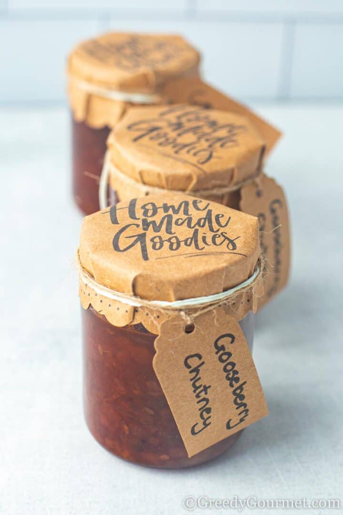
Jaw opening for the jar of chutney at pixel (169, 327)?
Options: 120 mm | 209 mm | 39 mm | 69 mm
Answer:
69 mm
Let me know the depth of the twine tied around jar at pixel (174, 306).
Options: 222 mm | 423 mm | 805 mm
Answer:
423 mm
What's the biggest dimension of the twine tied around jar at pixel (174, 306)?
Options: 13 mm | 67 mm | 23 mm | 39 mm
Answer:
67 mm
From the camera, how far is the jar of chutney at pixel (169, 327)?
Options: 426 mm | 229 mm
Answer:
426 mm
